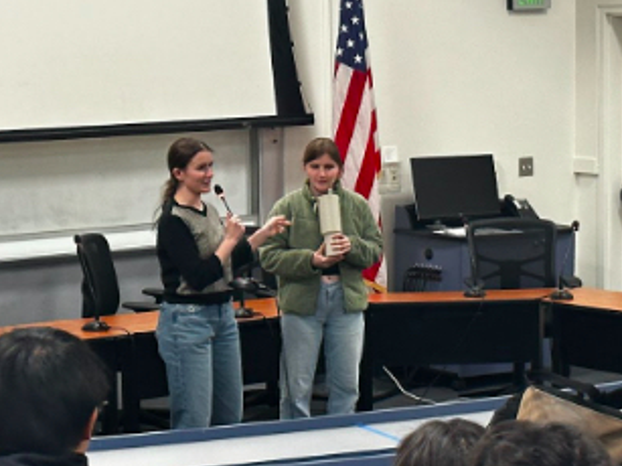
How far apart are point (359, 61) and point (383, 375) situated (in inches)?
69.3

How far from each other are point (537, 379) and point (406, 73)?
7.74 feet

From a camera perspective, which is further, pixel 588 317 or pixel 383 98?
pixel 383 98

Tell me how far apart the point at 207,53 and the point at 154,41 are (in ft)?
1.06

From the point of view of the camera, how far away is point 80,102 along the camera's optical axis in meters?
8.32

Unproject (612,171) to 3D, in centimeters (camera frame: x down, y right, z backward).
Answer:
(-38, 187, -995)

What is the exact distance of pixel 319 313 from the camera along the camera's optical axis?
6725 millimetres

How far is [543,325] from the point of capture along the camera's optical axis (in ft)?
26.1

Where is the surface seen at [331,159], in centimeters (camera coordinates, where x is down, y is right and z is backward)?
(-30, 8, -657)

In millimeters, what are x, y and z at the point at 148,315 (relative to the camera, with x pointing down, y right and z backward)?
(391, -772, -7614)

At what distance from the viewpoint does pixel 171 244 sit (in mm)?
6116

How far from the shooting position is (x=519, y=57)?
983cm

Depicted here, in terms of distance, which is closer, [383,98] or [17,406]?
[17,406]

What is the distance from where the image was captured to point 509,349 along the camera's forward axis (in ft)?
26.3

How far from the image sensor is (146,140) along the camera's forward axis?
8.66m

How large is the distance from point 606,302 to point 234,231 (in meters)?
2.40

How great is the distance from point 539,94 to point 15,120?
11.2 ft

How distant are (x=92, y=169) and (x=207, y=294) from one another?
8.06ft

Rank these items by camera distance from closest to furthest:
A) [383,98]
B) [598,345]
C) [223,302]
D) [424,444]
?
[424,444]
[223,302]
[598,345]
[383,98]

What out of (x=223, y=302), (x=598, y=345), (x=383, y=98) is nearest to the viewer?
(x=223, y=302)

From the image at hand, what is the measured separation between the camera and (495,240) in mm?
8143

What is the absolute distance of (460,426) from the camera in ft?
8.69

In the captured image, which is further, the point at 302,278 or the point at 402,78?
the point at 402,78
